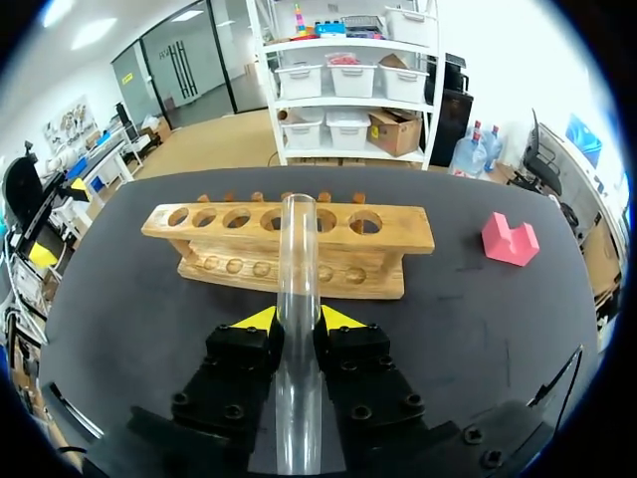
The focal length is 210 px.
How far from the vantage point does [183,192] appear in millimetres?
324

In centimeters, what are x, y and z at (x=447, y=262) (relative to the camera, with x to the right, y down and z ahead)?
(15.6, 3.4, 19.3)

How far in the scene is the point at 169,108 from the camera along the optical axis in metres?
2.764

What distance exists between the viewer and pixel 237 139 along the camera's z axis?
2.206m

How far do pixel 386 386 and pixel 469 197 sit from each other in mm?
317

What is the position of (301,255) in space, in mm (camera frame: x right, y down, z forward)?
(-2, 12, 110)

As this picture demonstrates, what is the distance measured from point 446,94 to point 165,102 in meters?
4.166

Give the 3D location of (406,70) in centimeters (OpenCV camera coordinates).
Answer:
(59.3, -95.3, 85.7)

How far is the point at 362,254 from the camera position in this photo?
194 mm

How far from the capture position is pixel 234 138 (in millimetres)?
2241

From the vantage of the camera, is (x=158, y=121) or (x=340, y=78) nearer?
(x=340, y=78)

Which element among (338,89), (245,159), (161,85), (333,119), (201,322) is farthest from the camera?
(161,85)

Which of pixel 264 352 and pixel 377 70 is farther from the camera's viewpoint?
pixel 377 70

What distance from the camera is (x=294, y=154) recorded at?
1534 millimetres

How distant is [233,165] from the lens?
1824mm

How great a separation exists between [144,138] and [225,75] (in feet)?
5.332

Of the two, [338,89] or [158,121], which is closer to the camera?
[338,89]

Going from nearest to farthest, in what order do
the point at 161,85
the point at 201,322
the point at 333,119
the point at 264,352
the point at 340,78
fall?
1. the point at 264,352
2. the point at 201,322
3. the point at 340,78
4. the point at 333,119
5. the point at 161,85

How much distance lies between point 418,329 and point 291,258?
13.9 centimetres

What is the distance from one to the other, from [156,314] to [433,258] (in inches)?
12.54

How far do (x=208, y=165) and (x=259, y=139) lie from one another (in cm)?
61.9

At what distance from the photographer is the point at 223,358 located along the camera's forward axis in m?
0.068

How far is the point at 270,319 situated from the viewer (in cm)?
9.4
